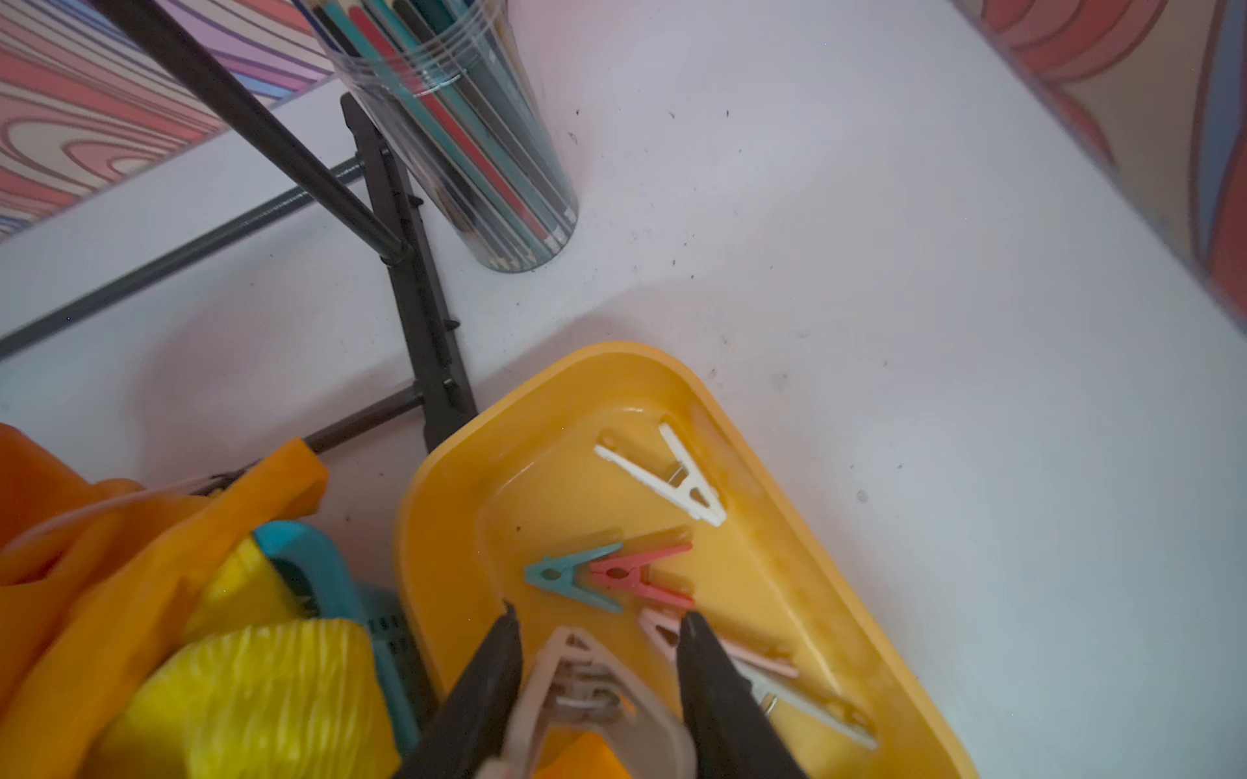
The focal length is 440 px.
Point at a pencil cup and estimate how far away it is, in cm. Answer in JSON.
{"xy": [472, 134], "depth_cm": 20.6}
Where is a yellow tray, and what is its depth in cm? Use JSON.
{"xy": [767, 520], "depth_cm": 21.1}
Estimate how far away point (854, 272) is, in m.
0.270
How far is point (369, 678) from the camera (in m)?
0.134
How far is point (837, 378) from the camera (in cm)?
25.6
